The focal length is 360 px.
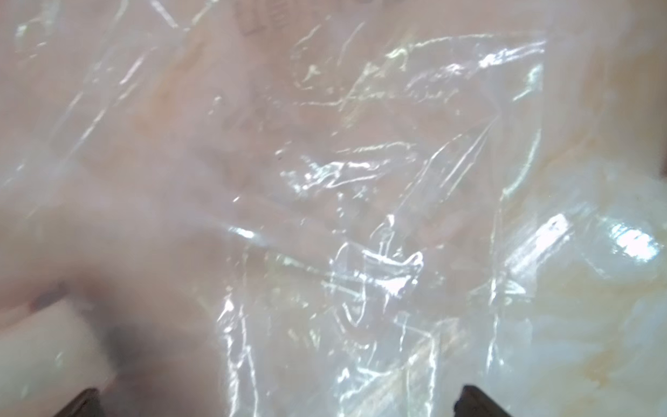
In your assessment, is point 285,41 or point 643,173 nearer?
point 285,41

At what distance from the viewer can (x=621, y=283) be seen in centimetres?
15.7

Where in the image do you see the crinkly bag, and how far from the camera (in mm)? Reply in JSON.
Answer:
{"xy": [314, 143], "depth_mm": 135}

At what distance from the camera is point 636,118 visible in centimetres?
14.2

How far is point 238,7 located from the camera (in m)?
0.121

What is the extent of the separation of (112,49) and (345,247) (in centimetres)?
11.2

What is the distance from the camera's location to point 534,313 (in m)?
0.158

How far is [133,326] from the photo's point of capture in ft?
0.489

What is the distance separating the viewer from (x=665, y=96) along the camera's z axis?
0.141 m

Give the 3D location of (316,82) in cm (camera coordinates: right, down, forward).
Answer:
(-0.7, -4.2, 13.0)

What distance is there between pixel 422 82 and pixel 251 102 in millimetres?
60

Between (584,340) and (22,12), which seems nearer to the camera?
(22,12)

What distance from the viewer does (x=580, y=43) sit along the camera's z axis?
0.441 ft

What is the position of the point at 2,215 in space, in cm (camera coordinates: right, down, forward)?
(-14.0, 0.3, 13.2)

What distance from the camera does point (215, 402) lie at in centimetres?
16.0

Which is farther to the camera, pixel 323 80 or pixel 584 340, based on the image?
pixel 584 340

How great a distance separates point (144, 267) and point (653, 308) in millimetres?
200

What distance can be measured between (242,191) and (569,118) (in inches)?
4.60
